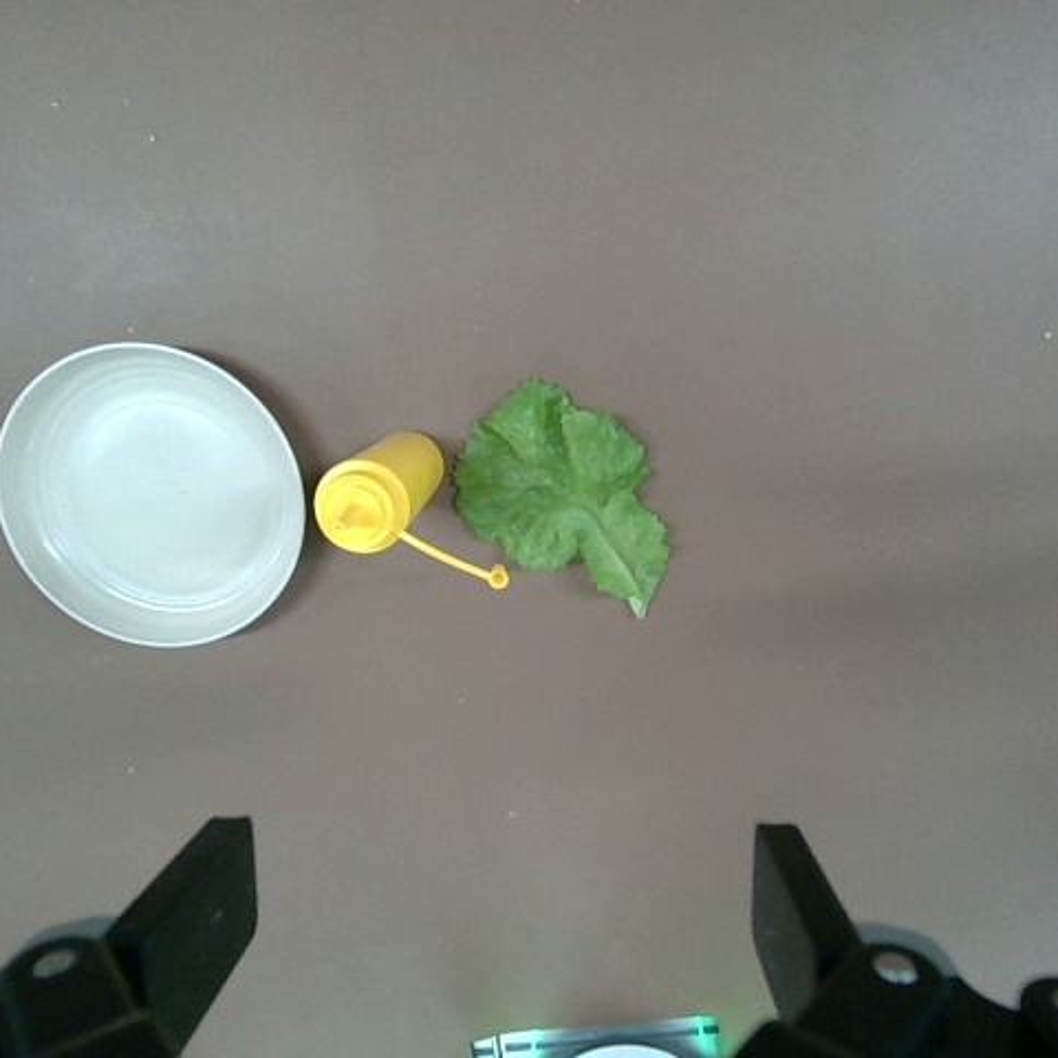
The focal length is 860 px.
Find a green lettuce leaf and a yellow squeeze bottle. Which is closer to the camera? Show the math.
Green lettuce leaf: at (549, 472), depth ≈ 54.6 cm
Yellow squeeze bottle: at (373, 494), depth ≈ 41.0 cm
Comparison: 41.0 < 54.6
Closer to the camera: yellow squeeze bottle
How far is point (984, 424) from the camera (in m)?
0.550
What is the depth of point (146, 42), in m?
0.495
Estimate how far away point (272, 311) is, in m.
0.533
